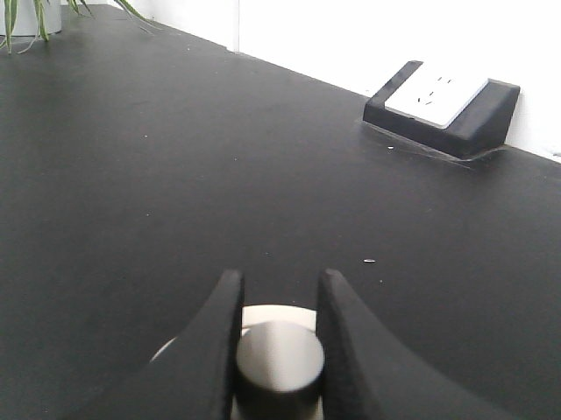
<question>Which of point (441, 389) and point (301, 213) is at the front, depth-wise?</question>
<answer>Point (441, 389).</answer>
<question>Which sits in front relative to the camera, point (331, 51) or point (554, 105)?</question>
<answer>Point (554, 105).</answer>
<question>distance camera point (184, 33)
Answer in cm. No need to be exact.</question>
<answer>Approximately 102 cm.</answer>
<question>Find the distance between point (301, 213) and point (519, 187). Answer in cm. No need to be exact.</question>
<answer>Approximately 22 cm.</answer>
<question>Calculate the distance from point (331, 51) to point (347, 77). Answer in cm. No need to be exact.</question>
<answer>Approximately 5 cm.</answer>
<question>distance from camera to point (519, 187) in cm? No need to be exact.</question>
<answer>Approximately 41 cm.</answer>
